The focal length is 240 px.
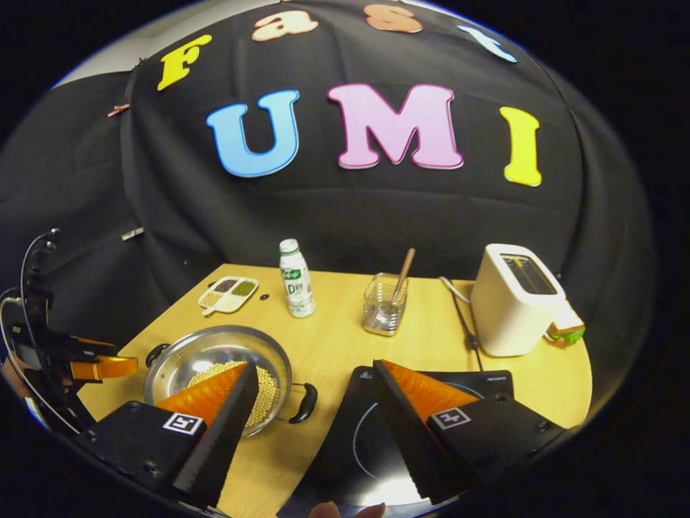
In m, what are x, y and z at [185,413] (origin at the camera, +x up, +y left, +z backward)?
(-0.081, 0.069, -0.063)

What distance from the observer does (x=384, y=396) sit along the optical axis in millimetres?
115

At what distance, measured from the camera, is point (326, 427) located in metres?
0.272

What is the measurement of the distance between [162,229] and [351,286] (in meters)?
0.803

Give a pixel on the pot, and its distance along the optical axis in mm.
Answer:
[210,349], 389 mm

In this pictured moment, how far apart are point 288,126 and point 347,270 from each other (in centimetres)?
57.6

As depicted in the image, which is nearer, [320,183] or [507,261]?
[507,261]

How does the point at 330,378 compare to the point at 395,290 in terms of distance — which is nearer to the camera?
the point at 330,378

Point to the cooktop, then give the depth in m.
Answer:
(353, 432), 0.231 m

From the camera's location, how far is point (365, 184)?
661 mm

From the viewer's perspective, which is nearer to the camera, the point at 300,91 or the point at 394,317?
the point at 394,317

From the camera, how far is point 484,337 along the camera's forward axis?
15.17 inches

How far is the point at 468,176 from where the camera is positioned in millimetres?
598

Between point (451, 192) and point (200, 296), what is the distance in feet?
2.957

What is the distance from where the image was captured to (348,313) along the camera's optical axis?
557mm

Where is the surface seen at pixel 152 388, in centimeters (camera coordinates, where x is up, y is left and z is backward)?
(-27.5, 34.2, -24.3)

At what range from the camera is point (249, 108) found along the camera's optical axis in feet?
1.753

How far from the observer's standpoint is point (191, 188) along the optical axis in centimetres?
66.8

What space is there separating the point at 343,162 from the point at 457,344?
0.610 meters

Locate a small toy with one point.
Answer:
[566,332]
